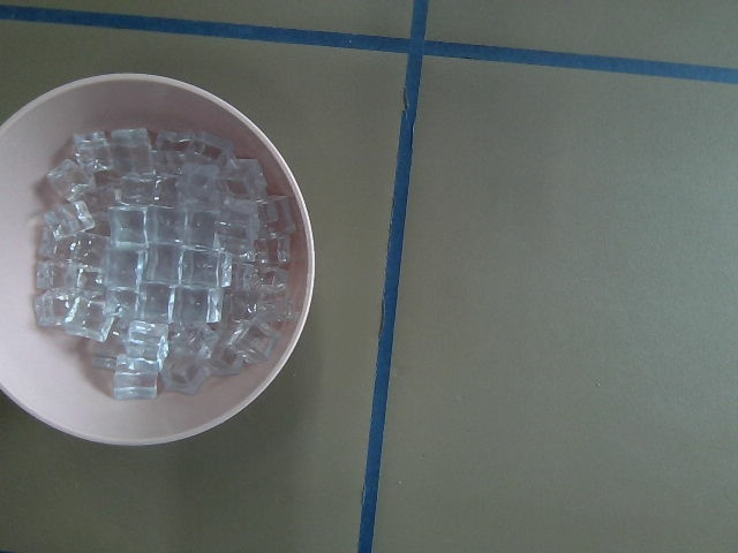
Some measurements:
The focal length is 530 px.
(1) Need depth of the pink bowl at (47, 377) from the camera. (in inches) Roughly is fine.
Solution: Approx. 13 in.
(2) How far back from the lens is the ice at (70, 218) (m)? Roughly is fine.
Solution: Approx. 0.34 m.
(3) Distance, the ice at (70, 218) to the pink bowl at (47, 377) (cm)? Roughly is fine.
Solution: Approx. 10 cm.
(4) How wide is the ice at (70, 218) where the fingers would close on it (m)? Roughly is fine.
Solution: Approx. 0.02 m.
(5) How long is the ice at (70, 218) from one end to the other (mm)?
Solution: Approx. 27 mm.
